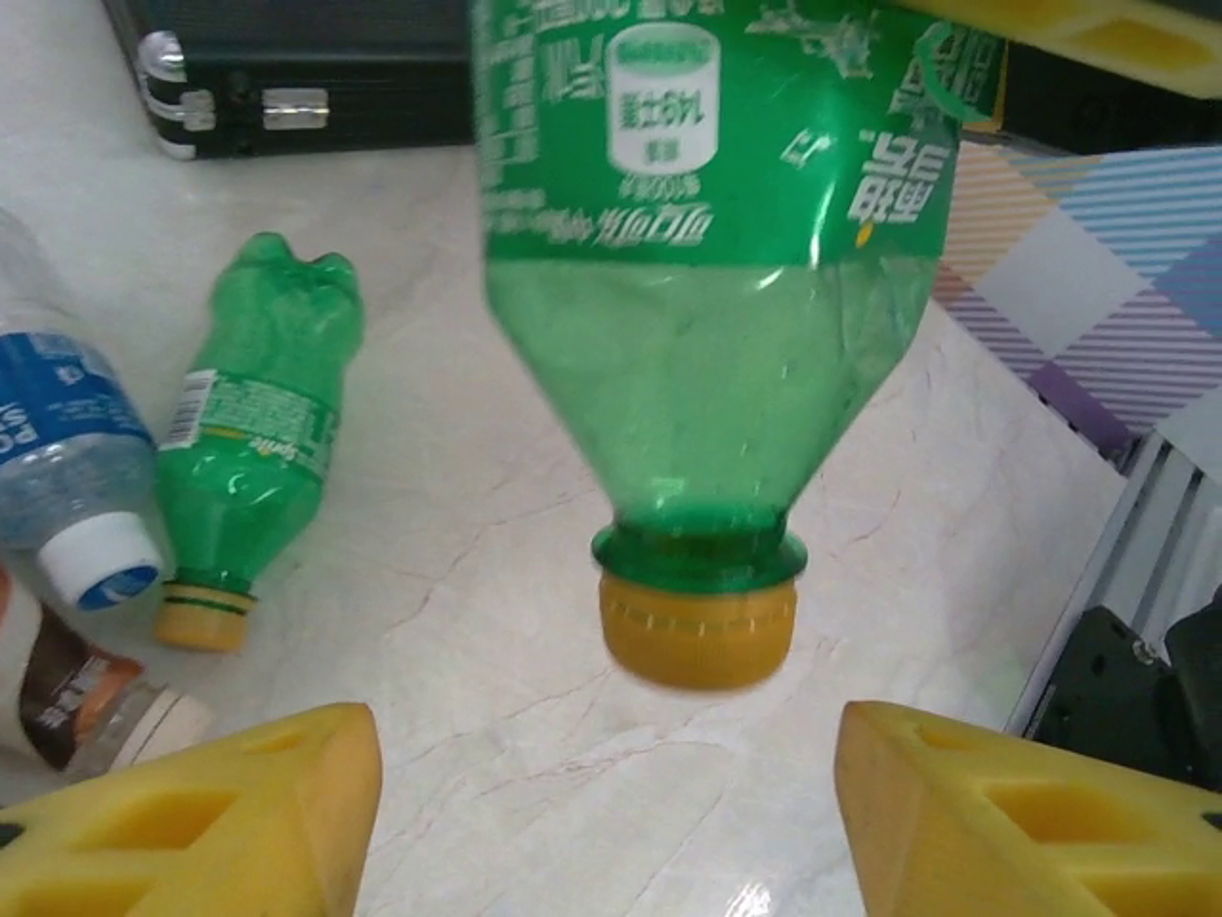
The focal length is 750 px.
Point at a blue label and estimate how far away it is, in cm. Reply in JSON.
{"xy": [62, 392], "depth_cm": 24.5}
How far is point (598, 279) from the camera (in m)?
0.09
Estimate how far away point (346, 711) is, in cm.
8.5
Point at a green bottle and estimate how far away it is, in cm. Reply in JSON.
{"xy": [243, 457], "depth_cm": 26.4}
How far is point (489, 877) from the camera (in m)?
0.27
